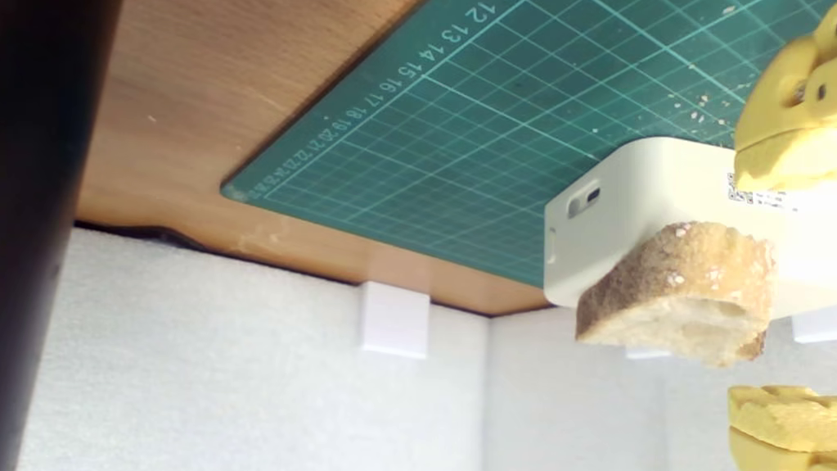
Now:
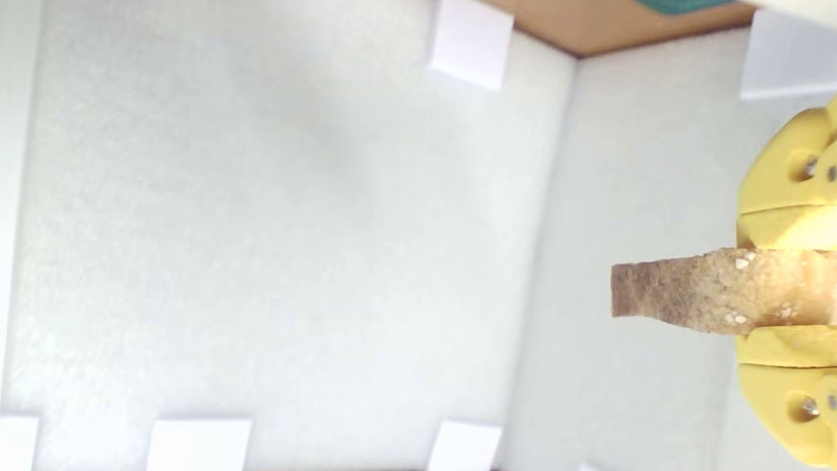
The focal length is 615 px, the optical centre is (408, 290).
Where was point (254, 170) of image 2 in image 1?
out of view
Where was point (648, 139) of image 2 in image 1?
[561, 388]
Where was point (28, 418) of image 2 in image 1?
out of view
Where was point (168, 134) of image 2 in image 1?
[122, 453]
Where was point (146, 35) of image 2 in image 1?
[102, 368]
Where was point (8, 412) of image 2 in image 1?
out of view
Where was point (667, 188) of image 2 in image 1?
[587, 433]
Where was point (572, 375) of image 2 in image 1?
out of view
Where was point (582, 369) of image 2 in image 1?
out of view
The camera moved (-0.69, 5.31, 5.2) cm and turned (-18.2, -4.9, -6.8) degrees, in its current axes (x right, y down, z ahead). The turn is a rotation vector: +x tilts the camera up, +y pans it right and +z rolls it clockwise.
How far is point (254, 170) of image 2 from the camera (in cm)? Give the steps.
Same point in image 1: out of view, so can't triangulate
Depth by eye ≈ 46.5 cm
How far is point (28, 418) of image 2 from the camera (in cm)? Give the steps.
Same point in image 1: out of view, so can't triangulate
Depth by eye ≈ 41.5 cm
